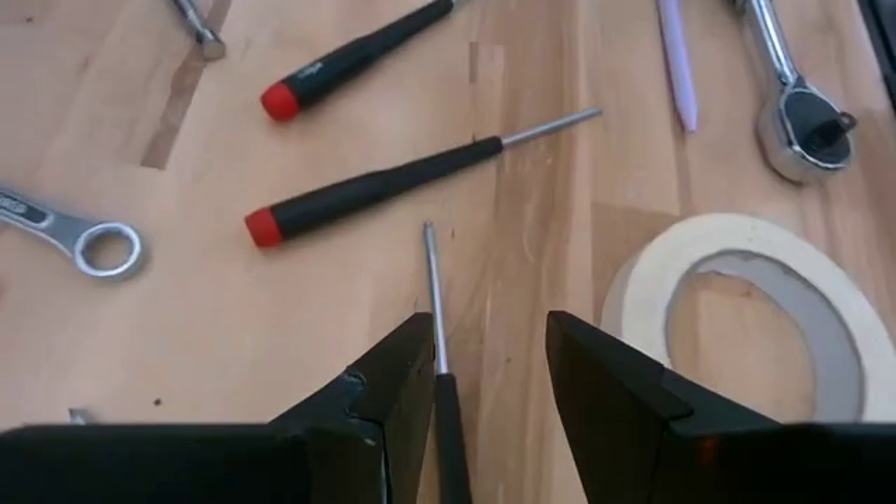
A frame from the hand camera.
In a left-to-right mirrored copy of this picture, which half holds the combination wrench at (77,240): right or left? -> right
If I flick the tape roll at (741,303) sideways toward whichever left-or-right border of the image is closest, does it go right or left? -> right
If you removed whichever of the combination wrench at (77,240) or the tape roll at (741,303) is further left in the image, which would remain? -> the tape roll
